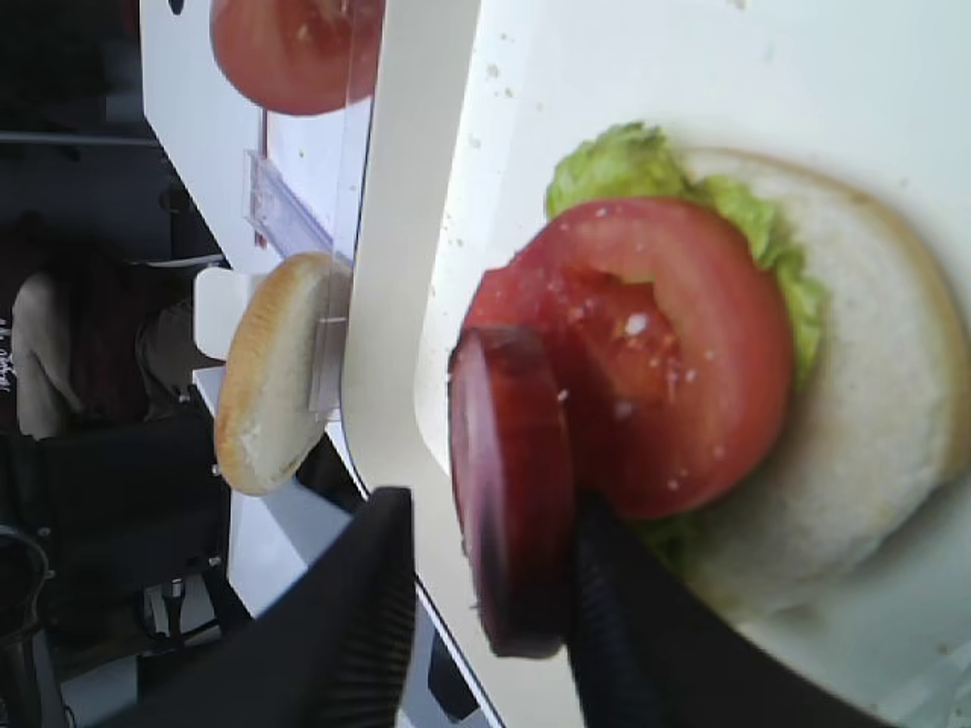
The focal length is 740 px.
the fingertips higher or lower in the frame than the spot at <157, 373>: lower
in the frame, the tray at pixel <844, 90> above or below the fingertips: above
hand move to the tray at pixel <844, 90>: right: 56mm, up: 68mm, forward: 25mm
